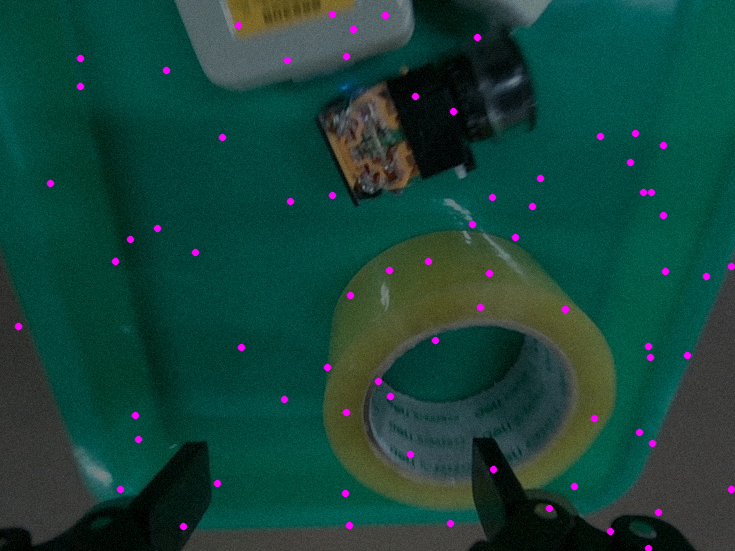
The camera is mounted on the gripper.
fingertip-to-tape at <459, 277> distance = 8 cm
